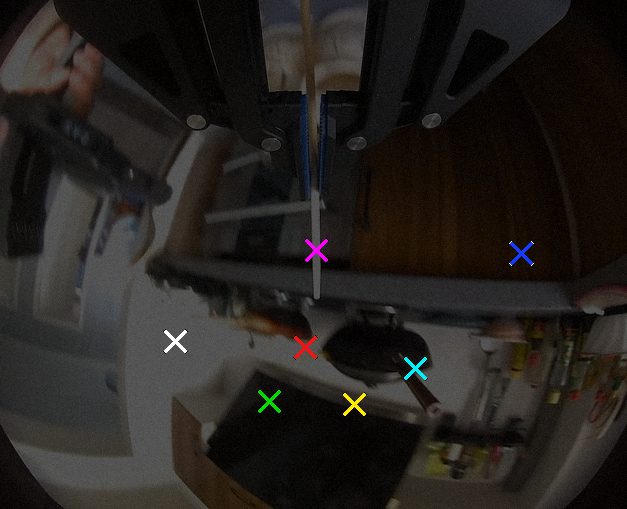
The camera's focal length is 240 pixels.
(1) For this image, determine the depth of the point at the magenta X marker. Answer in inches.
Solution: 6.2
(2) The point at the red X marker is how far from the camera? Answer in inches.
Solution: 44.6
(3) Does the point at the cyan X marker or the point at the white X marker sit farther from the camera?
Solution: point at the white X marker
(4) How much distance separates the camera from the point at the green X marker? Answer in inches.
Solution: 38.7
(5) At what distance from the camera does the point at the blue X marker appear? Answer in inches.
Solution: 12.1
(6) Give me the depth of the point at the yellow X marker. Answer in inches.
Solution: 33.7
